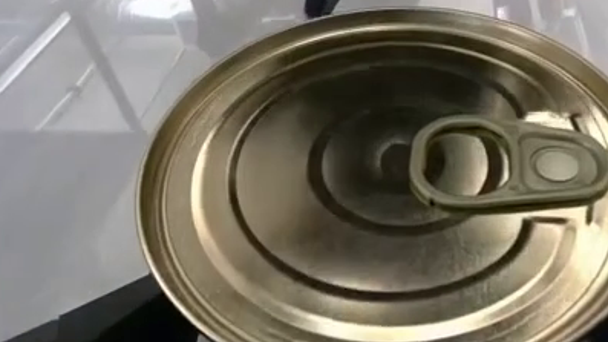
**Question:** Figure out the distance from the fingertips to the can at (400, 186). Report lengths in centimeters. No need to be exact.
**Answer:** Roughly 3cm.

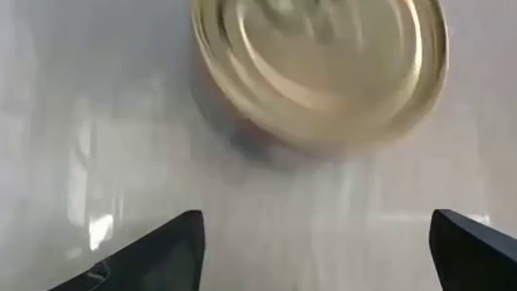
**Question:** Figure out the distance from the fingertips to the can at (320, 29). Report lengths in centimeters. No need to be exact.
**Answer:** Roughly 6cm.

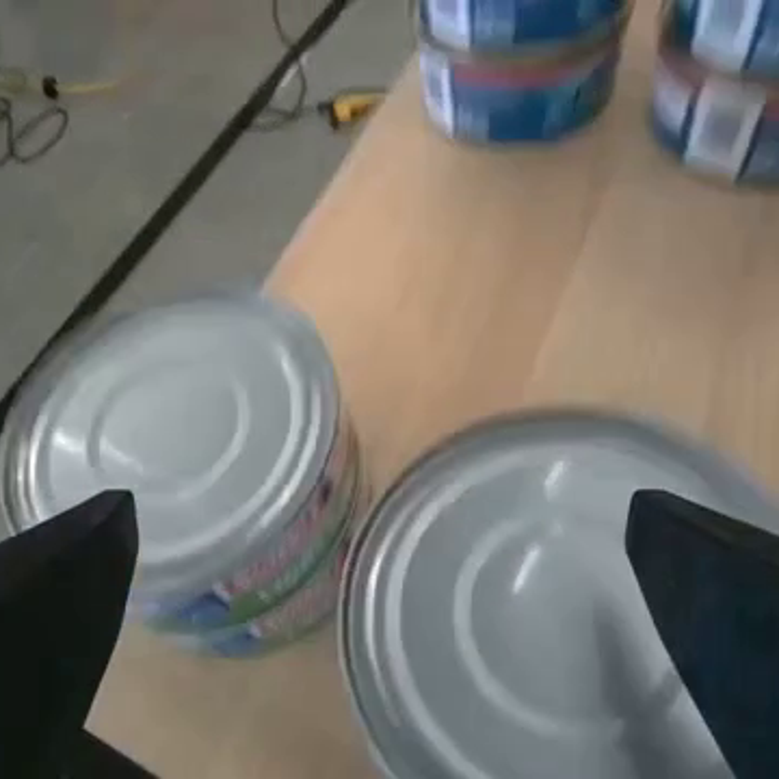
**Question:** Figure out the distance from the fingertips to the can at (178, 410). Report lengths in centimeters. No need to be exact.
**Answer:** Roughly 8cm.

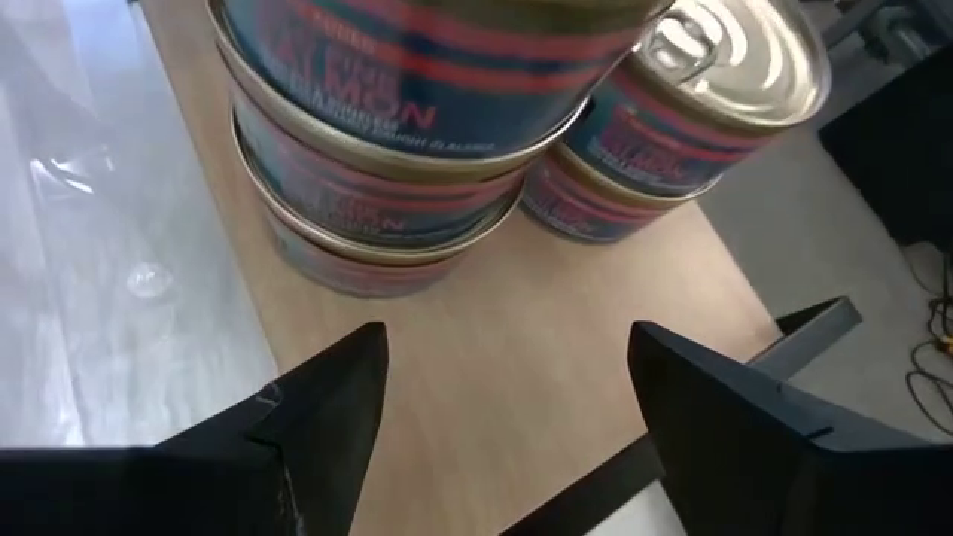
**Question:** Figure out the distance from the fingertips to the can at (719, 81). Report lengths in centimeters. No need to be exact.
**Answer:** Roughly 9cm.

